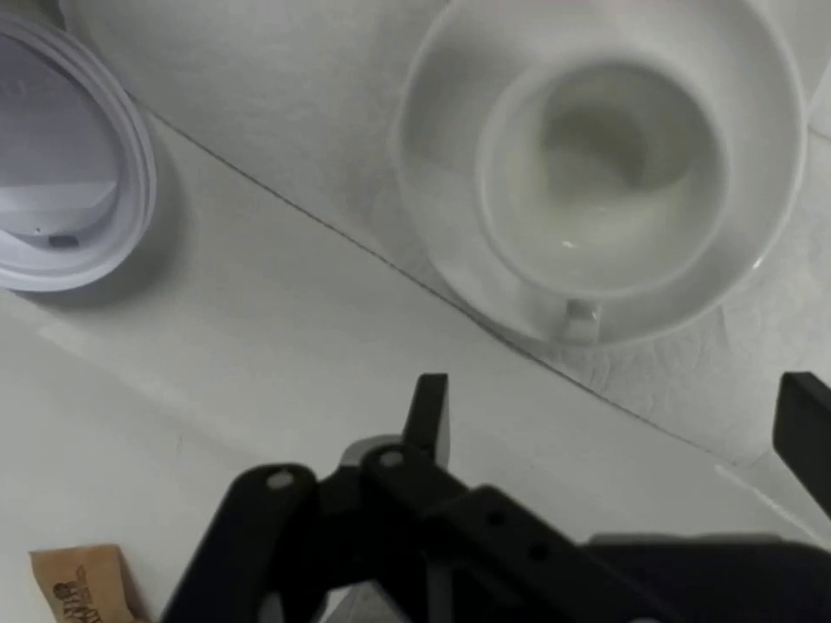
<question>If this photo were mirrored left-to-right, would the white lid then appear to the left of the cup?</question>
<answer>no</answer>
<question>If paper is unrolled rightward across the image from beyond both, which of the white lid or the cup vanishes under it first?</question>
<answer>the white lid</answer>
